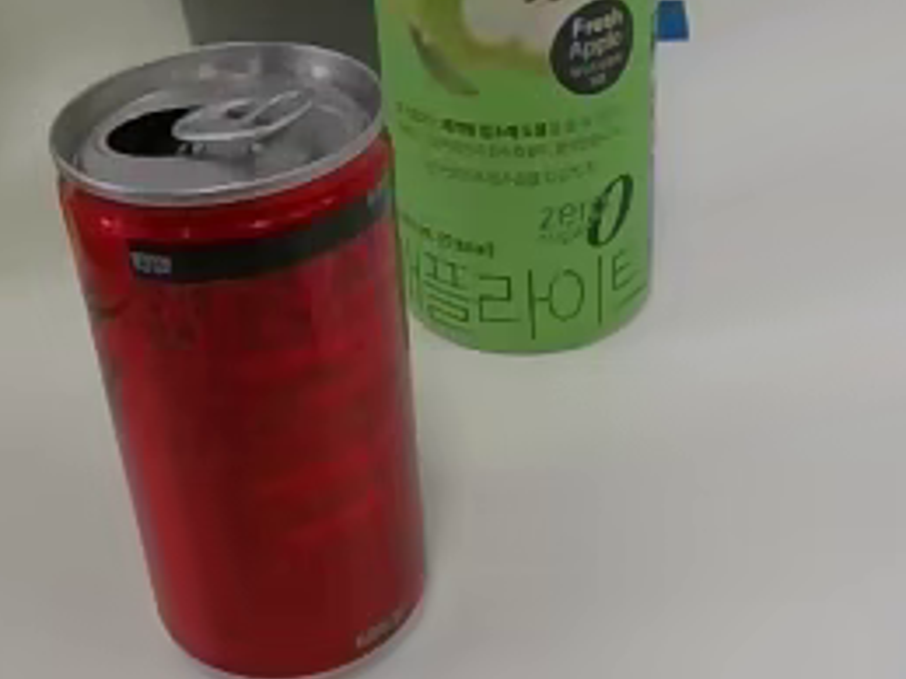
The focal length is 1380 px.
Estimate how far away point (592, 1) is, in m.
0.284
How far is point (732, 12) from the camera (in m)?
0.501
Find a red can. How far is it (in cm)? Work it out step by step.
Pixel: (246, 369)
Edges: (106, 393), (409, 336)
Span in the image = sqrt((409 - 106)**2 + (393 - 336)**2) = 308 px
Physical span ~ 5.0 cm
Distance from the camera = focal length * physical span / span in the image = 1380 * 5.0 / 308 = 22.4 cm
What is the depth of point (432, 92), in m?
0.298
